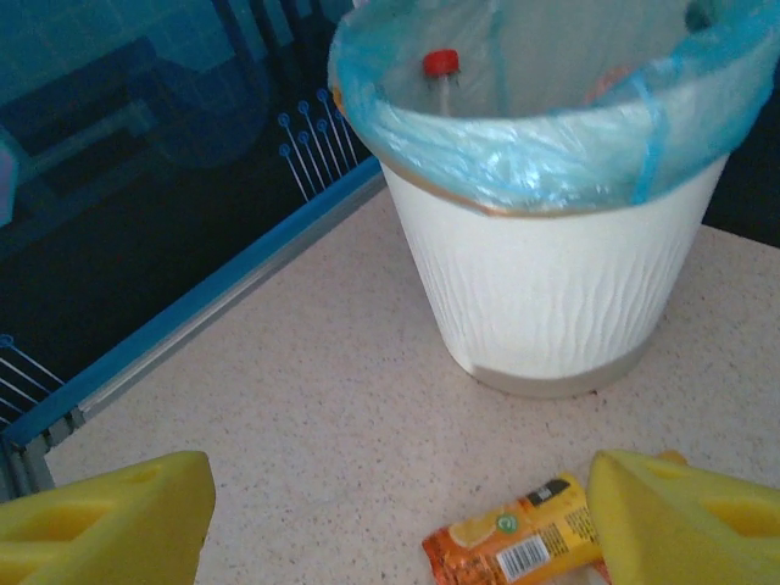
(1) If the gripper must move away from the orange-labelled bottle located at 525,547, should it shift left or right in this view?
Solution: left
(2) If the camera image were mistakenly flipped horizontally, would the orange-labelled bottle located at 525,547 appear to the left or right of the gripper?
Solution: left
(3) Counting pixel rows from the top of the image, which of the red cap located at 440,63 or the orange-labelled bottle located at 525,547 has the lower row index?
Solution: the red cap
